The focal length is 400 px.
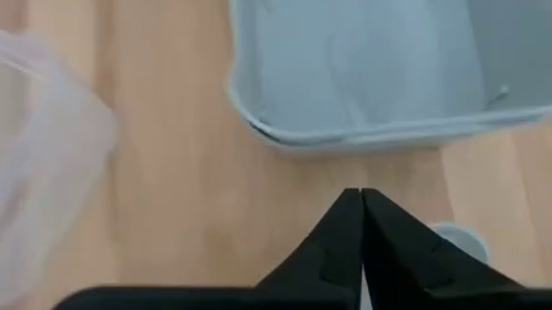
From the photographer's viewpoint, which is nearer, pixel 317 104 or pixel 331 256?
pixel 331 256

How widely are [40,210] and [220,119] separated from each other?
4.14 inches

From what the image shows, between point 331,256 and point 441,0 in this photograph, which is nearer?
point 331,256

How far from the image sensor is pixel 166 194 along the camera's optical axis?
22.4 cm

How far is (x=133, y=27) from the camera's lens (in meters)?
0.24

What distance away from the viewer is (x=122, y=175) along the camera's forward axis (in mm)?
226

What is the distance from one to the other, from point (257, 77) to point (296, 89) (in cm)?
2.3

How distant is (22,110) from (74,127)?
0.03 metres

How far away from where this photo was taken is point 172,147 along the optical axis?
0.747 feet

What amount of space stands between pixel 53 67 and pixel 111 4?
4.9 cm

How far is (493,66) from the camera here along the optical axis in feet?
0.65

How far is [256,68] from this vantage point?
218 mm

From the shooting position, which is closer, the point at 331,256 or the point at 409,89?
the point at 331,256

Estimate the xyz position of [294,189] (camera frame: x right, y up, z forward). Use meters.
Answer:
(0.011, -0.019, 0.221)

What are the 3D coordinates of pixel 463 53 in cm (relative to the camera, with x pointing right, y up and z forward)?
(10.6, 5.7, 21.2)

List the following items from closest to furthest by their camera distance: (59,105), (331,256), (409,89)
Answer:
(331,256)
(409,89)
(59,105)

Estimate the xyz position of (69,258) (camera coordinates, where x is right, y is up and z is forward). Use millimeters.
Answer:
(-106, -53, 220)

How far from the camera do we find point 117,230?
8.72 inches

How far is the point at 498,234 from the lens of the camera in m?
0.21

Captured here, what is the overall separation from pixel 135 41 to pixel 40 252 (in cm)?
12.4

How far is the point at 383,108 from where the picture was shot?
0.21 meters

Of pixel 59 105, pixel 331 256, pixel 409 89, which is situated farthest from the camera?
pixel 59 105

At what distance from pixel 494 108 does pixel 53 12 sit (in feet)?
0.84
